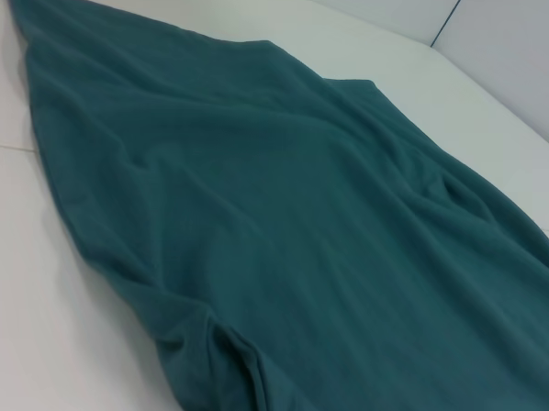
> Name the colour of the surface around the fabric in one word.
White
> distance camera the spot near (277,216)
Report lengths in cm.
36.2 cm
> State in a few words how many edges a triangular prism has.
Nine edges
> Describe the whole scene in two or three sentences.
A large piece of plain dark teal fabric lies loosely spread over a pale, smooth surface. It has soft folds and wrinkles, especially along its edges, and it runs out of view at the edges of the photo. Thin dark lines can be seen on the pale surface near the edges of the view.
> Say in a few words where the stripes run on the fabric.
There are no stripes; it's plain.
